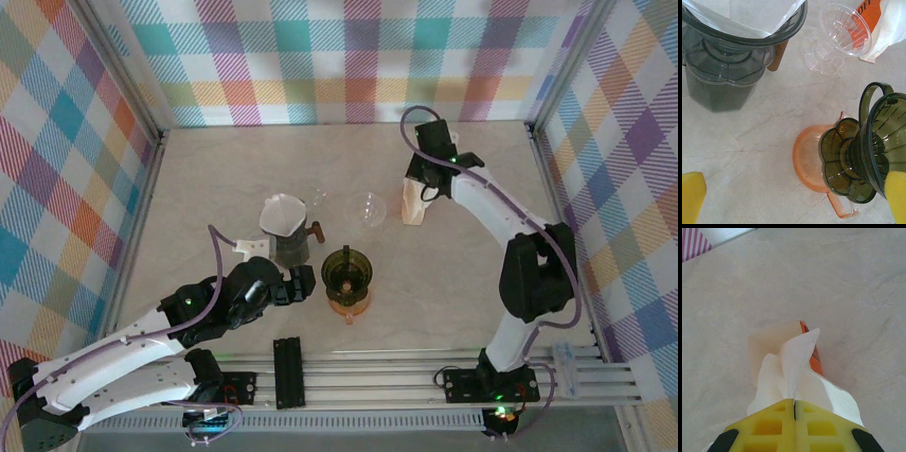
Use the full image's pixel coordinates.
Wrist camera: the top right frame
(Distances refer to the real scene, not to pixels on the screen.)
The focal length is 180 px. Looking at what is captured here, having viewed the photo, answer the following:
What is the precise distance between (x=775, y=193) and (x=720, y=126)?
121mm

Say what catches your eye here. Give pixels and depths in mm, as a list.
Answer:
- dark server [719, 89]: 192 mm
- orange cup [809, 159]: 284 mm
- green dripper [901, 140]: 197 mm

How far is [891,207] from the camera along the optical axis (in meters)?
0.089

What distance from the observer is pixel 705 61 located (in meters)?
0.171

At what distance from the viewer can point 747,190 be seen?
24.2cm

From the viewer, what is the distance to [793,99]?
12.38 inches

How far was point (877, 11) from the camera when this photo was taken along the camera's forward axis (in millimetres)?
367

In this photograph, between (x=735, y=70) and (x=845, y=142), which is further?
(x=845, y=142)

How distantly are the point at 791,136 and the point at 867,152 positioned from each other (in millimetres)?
168

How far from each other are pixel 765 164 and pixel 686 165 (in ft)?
0.331

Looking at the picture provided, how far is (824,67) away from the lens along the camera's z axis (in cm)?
35.2

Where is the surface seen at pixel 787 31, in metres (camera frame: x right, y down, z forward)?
(-0.004, -0.056, 0.127)

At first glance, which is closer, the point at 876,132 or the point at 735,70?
the point at 735,70

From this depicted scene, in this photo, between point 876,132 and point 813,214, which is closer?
point 876,132

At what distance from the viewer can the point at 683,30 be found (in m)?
0.170

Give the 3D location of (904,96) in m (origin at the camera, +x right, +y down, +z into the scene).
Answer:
(0.103, -0.014, 0.170)

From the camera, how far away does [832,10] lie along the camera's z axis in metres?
0.313

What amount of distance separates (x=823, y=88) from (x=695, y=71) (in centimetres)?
23.4
